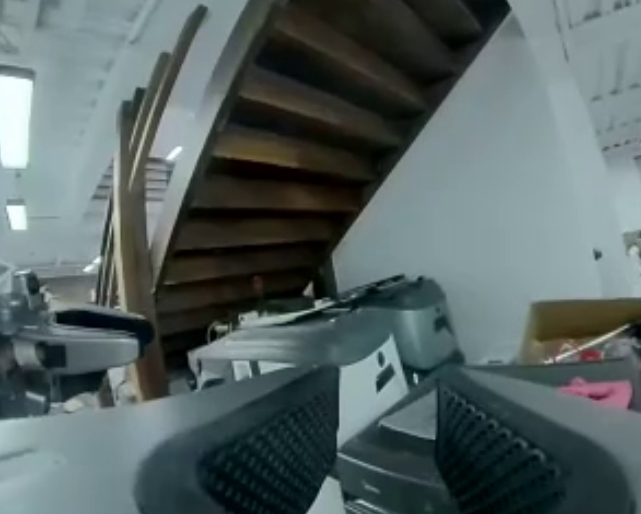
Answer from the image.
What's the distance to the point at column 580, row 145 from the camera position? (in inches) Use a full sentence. The range from the camera to the point at column 580, row 145 is 59.2 in.
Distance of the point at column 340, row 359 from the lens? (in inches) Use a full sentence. The point at column 340, row 359 is at a depth of 38.2 in.
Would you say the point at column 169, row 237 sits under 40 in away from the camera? no
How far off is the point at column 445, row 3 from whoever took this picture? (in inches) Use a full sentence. In camera coordinates, the point at column 445, row 3 has a depth of 47.6 in.
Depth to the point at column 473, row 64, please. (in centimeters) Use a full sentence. The camera is separated from the point at column 473, row 64 by 157.7 cm.
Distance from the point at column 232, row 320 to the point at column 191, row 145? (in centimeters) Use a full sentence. The point at column 191, row 145 and the point at column 232, row 320 sit about 116.5 cm from each other.
